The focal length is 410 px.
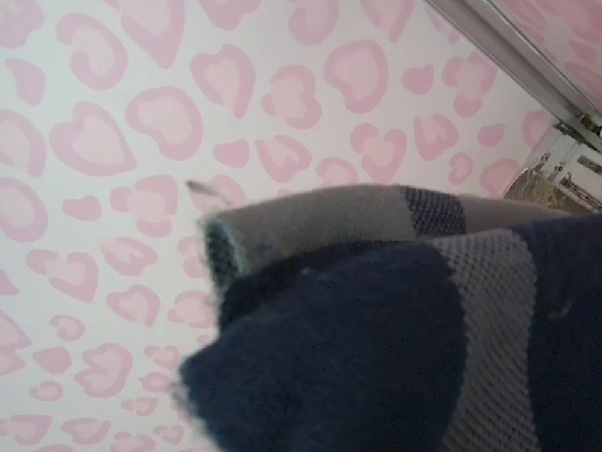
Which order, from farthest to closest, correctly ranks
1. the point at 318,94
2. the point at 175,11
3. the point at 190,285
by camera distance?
the point at 190,285
the point at 318,94
the point at 175,11

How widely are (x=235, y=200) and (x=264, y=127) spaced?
0.299ft

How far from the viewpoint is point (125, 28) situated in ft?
1.397

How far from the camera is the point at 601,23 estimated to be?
0.910 ft

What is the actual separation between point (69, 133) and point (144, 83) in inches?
3.64

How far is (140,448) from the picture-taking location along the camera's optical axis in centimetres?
70.0

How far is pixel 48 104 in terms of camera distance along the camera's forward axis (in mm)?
455

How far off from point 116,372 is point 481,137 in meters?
0.590

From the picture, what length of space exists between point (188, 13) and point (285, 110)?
0.118 metres

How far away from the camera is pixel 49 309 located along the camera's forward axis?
56.6 centimetres

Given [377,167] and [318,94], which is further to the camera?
[377,167]

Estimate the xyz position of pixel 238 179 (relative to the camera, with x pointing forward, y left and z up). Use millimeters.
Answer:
(502, 68, 49)

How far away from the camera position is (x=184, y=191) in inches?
19.87

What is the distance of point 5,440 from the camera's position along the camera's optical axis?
2.170 feet

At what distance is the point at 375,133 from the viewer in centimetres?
48.6

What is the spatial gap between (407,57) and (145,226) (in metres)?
0.352

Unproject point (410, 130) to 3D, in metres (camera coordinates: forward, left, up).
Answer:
(0.487, -0.136, 0.108)

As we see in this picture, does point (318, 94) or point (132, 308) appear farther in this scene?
point (132, 308)

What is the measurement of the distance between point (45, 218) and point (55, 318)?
0.444ft

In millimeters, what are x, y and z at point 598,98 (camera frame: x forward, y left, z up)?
(426, -344, 138)

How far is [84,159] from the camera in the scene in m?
0.482

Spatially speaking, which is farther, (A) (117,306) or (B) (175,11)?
(A) (117,306)

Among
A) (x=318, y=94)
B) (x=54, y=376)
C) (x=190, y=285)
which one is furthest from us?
(x=54, y=376)
